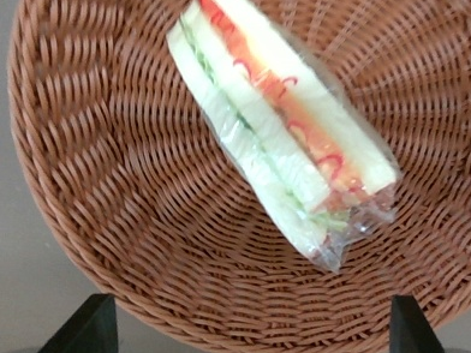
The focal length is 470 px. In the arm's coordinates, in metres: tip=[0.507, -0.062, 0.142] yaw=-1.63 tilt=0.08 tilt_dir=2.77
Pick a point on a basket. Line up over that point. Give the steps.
Basket: pixel (469, 99)
Spot straight below the gripper: (277, 179)
Gap right in the image ≈ 0.114 m
Gap up in the image ≈ 0.055 m
Image right, in the arm's axes = (cos(yaw), sin(yaw)) = (cos(-1.63), sin(-1.63)) = (-0.059, -0.998)
Image up, in the arm's axes = (-sin(yaw), cos(yaw)) = (0.998, -0.059)
Move = gap right × image right + gap up × image up = 0.114 × (-0.059, -0.998) + 0.055 × (0.998, -0.059) = (0.048, -0.117) m
Goal = tip + move = (0.507, -0.062) + (0.048, -0.117) = (0.555, -0.179) m
Length of the move = √(0.048² + (-0.117)²) = 0.126 m
Lined up before moving (within 0.02 m)? 0.126 ≥ 0.02, so no
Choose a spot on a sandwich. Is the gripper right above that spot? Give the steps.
Sandwich: pixel (282, 135)
Spot straight below the gripper: (277, 179)
Gap right in the image ≈ 0.008 m
Gap up in the image ≈ 0.053 m
Image right, in the arm's axes = (cos(yaw), sin(yaw)) = (cos(-1.63), sin(-1.63)) = (-0.059, -0.998)
Image up, in the arm's axes = (-sin(yaw), cos(yaw)) = (0.998, -0.059)
Move = gap right × image right + gap up × image up = 0.008 × (-0.059, -0.998) + 0.053 × (0.998, -0.059) = (0.052, -0.011) m
Goal = tip + move = (0.507, -0.062) + (0.052, -0.011) = (0.559, -0.073) m
Length of the move = √(0.052² + (-0.011)²) = 0.053 m
Lined up (within 0.02 m)? 0.053 ≥ 0.02, so no
